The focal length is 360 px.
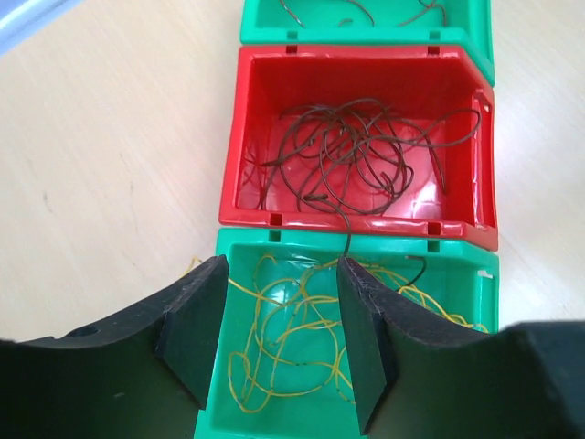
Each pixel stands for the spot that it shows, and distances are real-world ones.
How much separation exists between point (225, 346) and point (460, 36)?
0.232m

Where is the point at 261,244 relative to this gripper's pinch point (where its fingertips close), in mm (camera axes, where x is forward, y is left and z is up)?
(54, 13, 5)

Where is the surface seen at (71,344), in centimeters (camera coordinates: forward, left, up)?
(6.2, 3.9, -2.1)

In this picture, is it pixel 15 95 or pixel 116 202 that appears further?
pixel 15 95

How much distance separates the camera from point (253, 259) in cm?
24.3

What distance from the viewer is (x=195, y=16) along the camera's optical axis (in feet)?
1.081

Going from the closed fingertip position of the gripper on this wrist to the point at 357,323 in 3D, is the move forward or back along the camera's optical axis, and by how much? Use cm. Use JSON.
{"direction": "back", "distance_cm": 4.0}

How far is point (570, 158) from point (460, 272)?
0.446 feet

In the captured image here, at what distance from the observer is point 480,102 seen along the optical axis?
0.801 ft

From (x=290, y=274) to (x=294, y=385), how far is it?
0.262ft

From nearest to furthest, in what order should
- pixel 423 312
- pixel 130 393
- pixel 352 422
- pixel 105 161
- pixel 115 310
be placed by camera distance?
pixel 130 393, pixel 423 312, pixel 352 422, pixel 115 310, pixel 105 161

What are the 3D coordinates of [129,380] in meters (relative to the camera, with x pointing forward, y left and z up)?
(0.066, 0.031, -0.029)

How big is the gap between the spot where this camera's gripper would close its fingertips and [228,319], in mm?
72

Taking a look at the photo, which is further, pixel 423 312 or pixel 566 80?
pixel 566 80

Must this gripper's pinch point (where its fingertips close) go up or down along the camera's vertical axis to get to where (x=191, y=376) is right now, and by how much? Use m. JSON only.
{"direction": "down", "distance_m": 0.028}

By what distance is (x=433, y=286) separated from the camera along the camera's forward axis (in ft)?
0.858

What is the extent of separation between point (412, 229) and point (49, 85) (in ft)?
1.147

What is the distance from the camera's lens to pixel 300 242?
0.202m

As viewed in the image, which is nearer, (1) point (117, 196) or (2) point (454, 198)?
(2) point (454, 198)

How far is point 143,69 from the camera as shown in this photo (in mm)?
324

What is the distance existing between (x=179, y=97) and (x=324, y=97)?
0.134 meters

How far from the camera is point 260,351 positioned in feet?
0.854

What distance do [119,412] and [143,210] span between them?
10.06 inches

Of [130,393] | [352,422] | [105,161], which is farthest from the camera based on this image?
[105,161]

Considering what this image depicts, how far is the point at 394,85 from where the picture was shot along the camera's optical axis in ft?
0.815

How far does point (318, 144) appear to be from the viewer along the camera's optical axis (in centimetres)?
28.9

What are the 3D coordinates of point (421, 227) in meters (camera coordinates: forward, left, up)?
(0.196, -0.070, -0.001)
